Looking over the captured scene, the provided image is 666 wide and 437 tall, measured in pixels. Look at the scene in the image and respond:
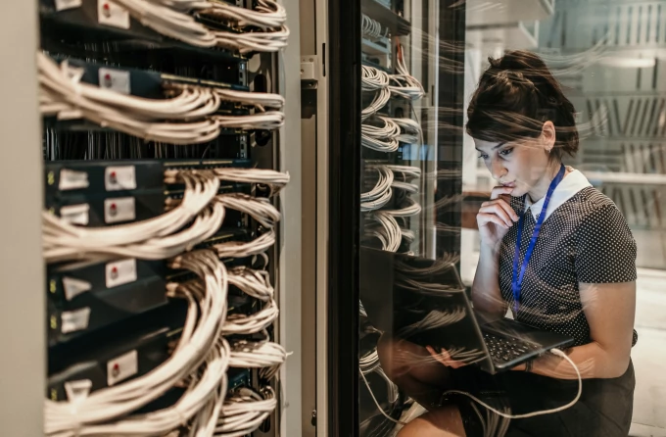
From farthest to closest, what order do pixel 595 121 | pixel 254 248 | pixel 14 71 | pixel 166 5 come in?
pixel 595 121
pixel 254 248
pixel 166 5
pixel 14 71

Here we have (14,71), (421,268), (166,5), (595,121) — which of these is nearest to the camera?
(14,71)

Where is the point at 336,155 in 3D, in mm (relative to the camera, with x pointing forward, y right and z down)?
(1253, 8, -140)

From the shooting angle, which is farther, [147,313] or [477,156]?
[477,156]

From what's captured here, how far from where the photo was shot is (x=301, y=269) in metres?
1.25

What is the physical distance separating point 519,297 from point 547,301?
2.6 inches

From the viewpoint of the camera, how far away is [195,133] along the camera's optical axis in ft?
2.78

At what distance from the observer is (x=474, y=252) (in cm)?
137

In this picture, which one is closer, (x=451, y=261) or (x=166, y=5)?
(x=166, y=5)

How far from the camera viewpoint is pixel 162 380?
76 centimetres

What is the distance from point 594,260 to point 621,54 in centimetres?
42

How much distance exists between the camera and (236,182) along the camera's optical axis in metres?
1.01

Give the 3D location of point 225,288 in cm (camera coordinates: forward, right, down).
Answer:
(86, -16, 11)

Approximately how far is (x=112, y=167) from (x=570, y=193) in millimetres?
921

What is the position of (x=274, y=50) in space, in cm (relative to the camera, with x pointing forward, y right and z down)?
(102, -10, -30)

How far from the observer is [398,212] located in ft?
4.93

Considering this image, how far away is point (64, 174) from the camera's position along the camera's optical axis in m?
0.71

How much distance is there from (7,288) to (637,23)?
3.90 feet

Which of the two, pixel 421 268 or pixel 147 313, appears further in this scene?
pixel 421 268

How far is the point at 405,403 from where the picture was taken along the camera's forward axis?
147 cm

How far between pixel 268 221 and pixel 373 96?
0.54 m

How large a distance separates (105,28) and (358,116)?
0.63m

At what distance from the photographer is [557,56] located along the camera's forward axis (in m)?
1.20
